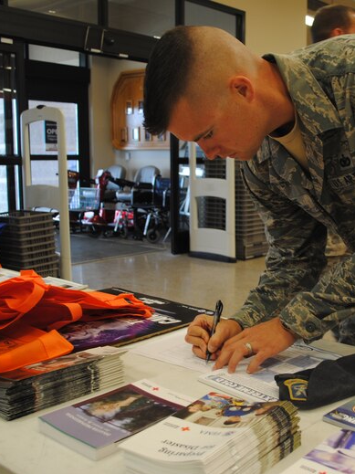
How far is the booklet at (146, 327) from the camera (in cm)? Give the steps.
Edge pixels: (73, 350), (209, 310)
Physical span ≈ 37.9 cm
Apparent span = √((209 - 73)² + (350 - 310)²) = 142 px
Focal length ≈ 560 px
Distance from the camera = focal length × physical span / apparent span = 560 × 37.9 / 142 = 149.5 cm
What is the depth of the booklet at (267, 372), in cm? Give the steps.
Edge pixels: (223, 391), (340, 355)
Physical span ≈ 25.5 cm
Apparent span = √((340 - 223)² + (391 - 355)²) = 122 px
Distance from the camera = focal length × physical span / apparent span = 560 × 25.5 / 122 = 117.0 cm
